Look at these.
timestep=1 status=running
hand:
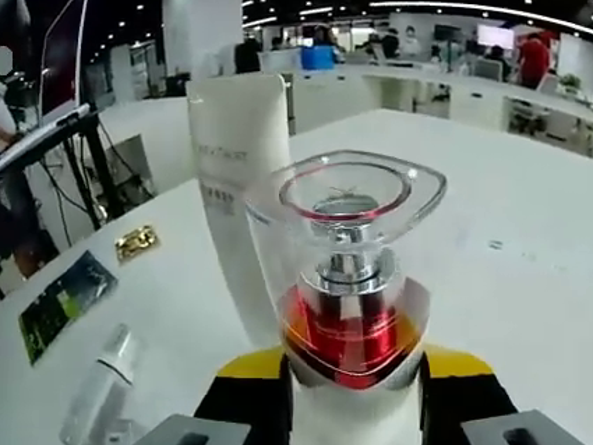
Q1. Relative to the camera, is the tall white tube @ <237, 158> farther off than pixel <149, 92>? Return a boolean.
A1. false

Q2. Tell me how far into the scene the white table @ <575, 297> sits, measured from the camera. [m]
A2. 0.18 m

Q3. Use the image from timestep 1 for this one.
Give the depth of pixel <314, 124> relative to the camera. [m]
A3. 2.80 m

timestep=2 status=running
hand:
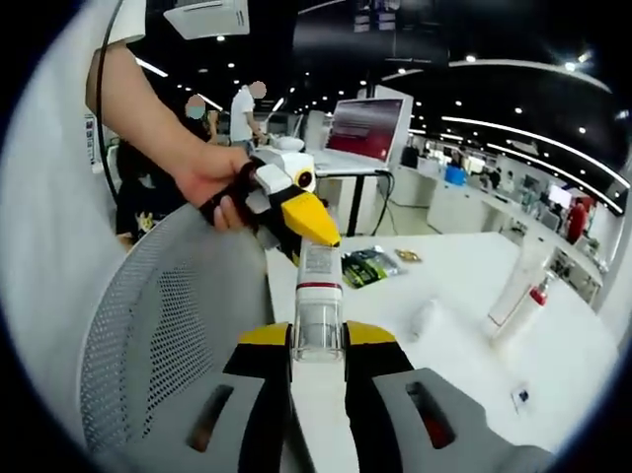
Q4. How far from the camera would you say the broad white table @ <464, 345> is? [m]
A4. 0.24 m

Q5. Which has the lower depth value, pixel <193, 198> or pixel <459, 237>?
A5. pixel <193, 198>

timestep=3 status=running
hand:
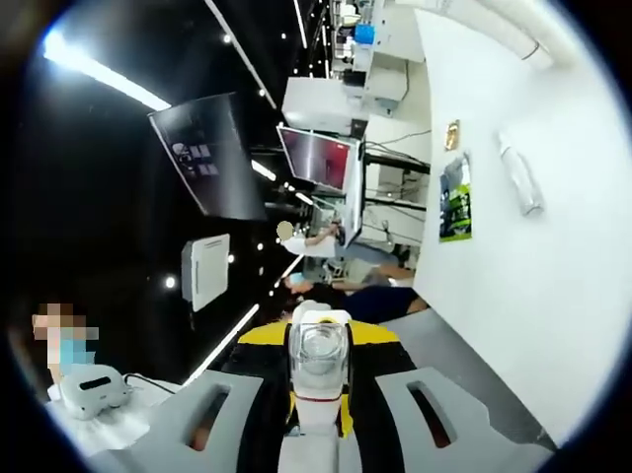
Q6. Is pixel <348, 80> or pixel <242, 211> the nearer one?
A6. pixel <242, 211>

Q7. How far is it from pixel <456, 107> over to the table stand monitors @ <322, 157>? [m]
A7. 0.45 m

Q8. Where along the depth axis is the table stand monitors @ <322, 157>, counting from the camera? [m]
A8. 0.66 m

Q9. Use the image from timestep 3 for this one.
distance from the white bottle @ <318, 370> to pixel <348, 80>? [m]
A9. 3.91 m

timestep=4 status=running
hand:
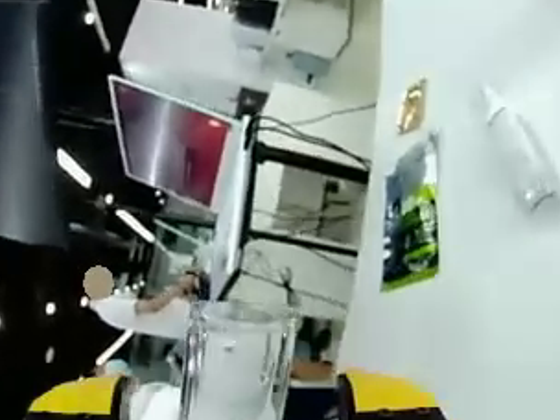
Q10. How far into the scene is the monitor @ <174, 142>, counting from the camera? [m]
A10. 0.70 m

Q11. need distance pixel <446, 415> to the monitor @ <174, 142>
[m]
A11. 0.62 m

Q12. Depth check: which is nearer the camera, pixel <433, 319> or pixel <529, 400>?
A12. pixel <529, 400>

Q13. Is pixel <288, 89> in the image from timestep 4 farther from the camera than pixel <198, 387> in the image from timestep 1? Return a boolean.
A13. true

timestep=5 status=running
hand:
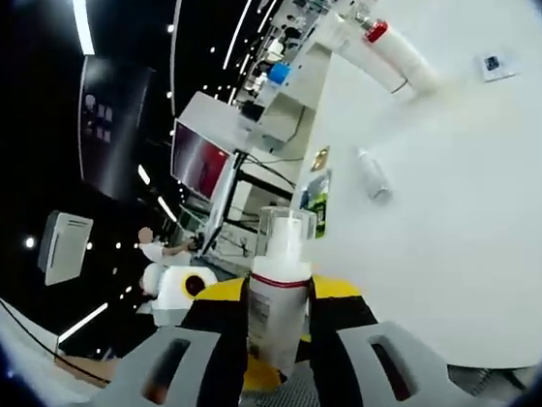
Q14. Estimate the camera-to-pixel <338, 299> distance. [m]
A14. 0.08 m

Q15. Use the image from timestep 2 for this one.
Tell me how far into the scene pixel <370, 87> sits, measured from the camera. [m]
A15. 0.63 m

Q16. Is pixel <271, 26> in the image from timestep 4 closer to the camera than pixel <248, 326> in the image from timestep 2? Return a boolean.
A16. false

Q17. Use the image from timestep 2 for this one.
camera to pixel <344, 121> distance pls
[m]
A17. 0.72 m

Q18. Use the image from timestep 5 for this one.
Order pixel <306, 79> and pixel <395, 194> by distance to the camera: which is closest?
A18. pixel <395, 194>

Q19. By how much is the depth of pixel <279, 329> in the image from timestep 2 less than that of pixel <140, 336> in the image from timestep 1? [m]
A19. 0.13 m

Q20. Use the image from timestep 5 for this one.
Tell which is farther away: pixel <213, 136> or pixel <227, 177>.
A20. pixel <213, 136>

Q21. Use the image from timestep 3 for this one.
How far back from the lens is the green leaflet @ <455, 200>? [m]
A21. 0.32 m

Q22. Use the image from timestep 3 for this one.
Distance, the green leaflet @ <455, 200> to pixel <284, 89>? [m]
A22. 5.20 m

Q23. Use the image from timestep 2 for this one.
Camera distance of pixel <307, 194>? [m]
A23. 0.16 m

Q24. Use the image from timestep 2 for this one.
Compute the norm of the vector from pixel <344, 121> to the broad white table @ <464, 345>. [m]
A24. 0.79 m

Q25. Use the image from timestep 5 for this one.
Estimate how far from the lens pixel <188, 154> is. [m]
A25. 0.69 m

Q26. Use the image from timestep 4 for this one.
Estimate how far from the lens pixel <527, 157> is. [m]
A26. 0.21 m

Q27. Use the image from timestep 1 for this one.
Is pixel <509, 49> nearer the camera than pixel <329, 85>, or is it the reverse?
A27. pixel <329, 85>

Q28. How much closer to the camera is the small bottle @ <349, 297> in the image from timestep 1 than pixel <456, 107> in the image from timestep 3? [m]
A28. 0.23 m

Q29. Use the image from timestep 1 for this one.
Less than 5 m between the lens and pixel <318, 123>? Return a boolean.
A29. true

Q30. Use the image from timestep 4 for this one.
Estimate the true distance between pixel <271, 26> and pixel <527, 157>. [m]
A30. 3.77 m

